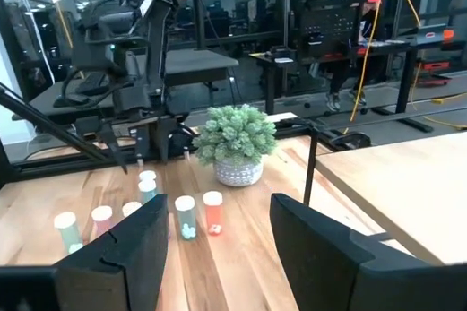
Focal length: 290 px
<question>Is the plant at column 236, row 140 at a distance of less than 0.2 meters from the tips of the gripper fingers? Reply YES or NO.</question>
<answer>NO</answer>
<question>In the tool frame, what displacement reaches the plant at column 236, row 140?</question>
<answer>right: 0.053 meters, down: 0.089 meters, forward: 0.360 meters</answer>
